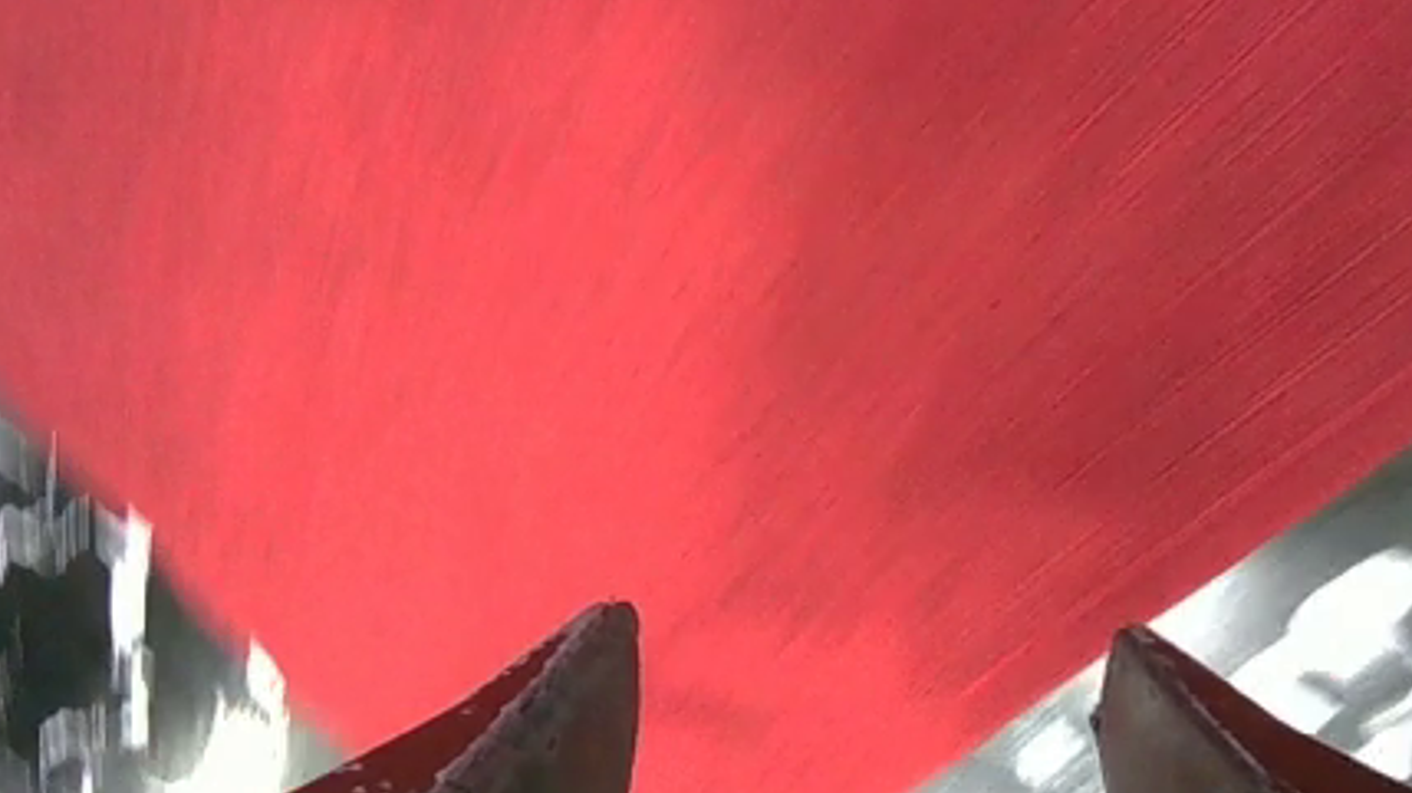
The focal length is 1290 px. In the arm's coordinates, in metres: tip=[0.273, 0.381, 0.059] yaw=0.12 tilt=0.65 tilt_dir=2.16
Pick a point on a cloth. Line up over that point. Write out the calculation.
Cloth: at (831, 172)
Spot straight below the gripper: (958, 529)
Gap right in the image ≈ -0.018 m
Gap up in the image ≈ 0.052 m
Image right, in the arm's axes = (cos(yaw), sin(yaw)) = (cos(0.12), sin(0.12)) = (0.993, 0.120)
Image up, in the arm's axes = (-sin(yaw), cos(yaw)) = (-0.120, 0.993)
Move = gap right × image right + gap up × image up = -0.018 × (0.993, 0.120) + 0.052 × (-0.120, 0.993) = (-0.024, 0.049) m
Goal = tip + move = (0.273, 0.381) + (-0.024, 0.049) = (0.249, 0.430) m
Length of the move = √((-0.024)² + 0.049²) = 0.055 m
Lined up already (within 0.02 m)? 0.055 ≥ 0.02, so no
